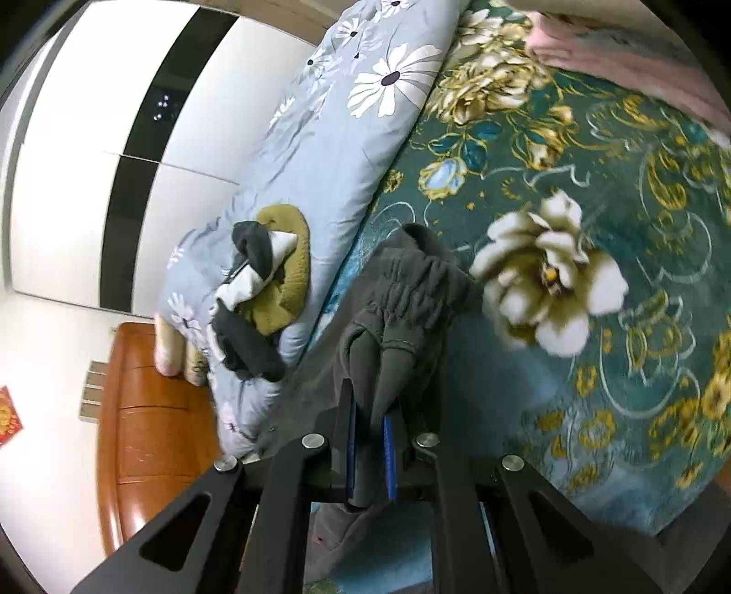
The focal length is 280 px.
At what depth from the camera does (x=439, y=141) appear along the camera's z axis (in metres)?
0.35

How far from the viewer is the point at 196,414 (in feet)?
3.56

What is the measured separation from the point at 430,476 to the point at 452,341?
24.7cm

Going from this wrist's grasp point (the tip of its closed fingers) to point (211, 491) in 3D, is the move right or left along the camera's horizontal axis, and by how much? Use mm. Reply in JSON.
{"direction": "left", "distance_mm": 41}

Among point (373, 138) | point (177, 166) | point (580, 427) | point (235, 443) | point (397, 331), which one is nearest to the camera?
point (397, 331)

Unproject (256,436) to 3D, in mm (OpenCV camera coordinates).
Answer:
(-294, 331, 671)

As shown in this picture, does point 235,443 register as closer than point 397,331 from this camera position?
No

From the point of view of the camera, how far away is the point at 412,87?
351 mm

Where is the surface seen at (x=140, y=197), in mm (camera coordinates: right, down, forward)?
(-1325, -691, 1155)

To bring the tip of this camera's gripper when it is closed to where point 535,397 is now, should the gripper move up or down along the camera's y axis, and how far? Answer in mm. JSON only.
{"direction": "down", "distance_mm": 41}

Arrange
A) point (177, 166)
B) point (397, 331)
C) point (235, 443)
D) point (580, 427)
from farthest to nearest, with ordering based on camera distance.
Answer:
1. point (177, 166)
2. point (235, 443)
3. point (580, 427)
4. point (397, 331)

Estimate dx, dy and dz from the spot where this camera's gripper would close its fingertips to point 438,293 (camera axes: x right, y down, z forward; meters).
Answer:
(0.031, -0.045, -0.010)

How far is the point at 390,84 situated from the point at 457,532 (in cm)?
55.7

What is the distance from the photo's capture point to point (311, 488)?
0.215ft

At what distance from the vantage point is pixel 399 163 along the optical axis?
0.41 metres

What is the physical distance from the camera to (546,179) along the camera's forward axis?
0.22m

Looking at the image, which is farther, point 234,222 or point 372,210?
point 234,222

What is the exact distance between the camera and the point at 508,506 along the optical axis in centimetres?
5.1

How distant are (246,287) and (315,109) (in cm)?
55.3

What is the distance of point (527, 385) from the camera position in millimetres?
226

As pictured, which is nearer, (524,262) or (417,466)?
(417,466)

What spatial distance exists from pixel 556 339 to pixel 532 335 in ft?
0.09

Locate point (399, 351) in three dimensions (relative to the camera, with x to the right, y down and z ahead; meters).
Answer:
(0.014, 0.015, 0.111)

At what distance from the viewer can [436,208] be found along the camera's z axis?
34.2 centimetres

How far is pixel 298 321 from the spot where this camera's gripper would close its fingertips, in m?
0.41

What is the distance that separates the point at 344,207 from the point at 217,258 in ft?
2.52

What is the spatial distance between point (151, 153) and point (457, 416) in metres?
1.84
